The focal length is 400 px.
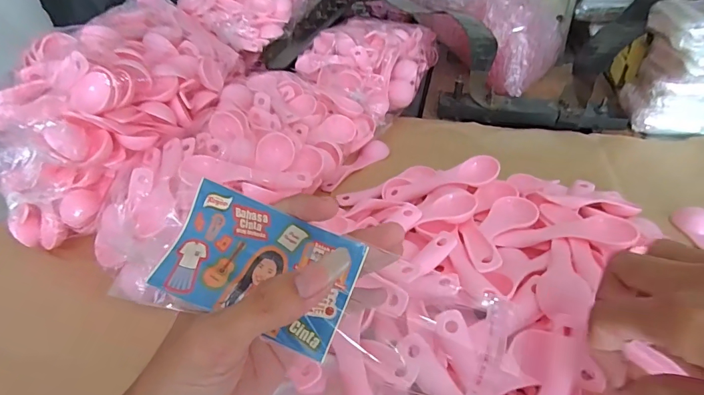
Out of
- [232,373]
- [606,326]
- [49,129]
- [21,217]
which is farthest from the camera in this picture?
[21,217]

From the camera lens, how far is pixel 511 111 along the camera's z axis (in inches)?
21.36

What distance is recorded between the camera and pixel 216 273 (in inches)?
7.77

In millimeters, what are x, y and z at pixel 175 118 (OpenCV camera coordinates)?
(-177, -79, 403)

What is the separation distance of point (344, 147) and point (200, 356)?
1.027 ft

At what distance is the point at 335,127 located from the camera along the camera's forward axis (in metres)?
0.456

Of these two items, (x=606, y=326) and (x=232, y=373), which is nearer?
(x=232, y=373)

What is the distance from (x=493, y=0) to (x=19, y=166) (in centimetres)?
60.9

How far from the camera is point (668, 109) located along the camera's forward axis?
0.503 m

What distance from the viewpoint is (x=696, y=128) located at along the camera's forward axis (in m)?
0.495

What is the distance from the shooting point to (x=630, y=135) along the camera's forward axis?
521mm

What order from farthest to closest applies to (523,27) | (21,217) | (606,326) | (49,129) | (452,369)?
(523,27) → (21,217) → (49,129) → (452,369) → (606,326)

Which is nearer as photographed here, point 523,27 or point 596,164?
point 596,164

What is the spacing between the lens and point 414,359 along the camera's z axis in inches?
9.92

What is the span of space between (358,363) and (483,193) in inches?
7.96

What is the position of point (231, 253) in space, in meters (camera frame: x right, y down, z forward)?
(-0.061, 0.028, 0.203)

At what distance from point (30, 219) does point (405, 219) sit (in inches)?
13.90

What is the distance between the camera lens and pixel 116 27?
477 millimetres

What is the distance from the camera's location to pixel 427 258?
0.993 feet

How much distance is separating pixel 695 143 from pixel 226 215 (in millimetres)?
554

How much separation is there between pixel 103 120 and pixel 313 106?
20.6 centimetres

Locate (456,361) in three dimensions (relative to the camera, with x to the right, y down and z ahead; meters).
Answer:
(0.065, 0.103, 0.252)

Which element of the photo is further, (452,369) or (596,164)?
(596,164)
